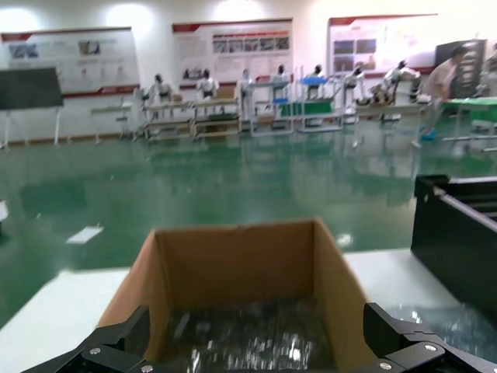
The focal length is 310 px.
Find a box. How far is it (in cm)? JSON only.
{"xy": [185, 270], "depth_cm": 46.3}
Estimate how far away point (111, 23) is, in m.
6.204
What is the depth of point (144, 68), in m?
6.505
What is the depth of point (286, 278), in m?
0.470
